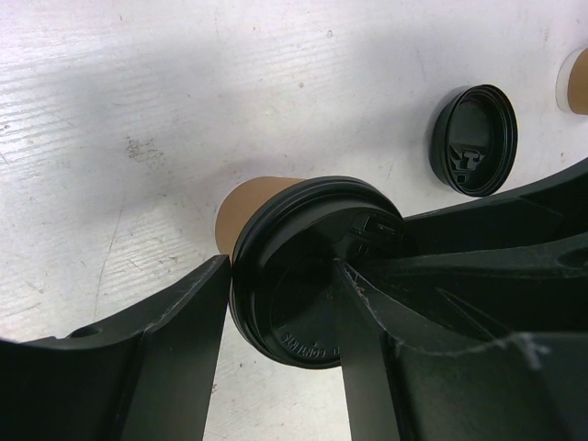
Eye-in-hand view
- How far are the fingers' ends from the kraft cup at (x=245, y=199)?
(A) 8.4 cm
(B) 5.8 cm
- B
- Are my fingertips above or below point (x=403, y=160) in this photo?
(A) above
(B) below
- B
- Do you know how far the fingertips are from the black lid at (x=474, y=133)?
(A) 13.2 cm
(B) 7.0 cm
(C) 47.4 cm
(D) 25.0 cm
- D
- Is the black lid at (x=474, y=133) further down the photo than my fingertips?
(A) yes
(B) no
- B
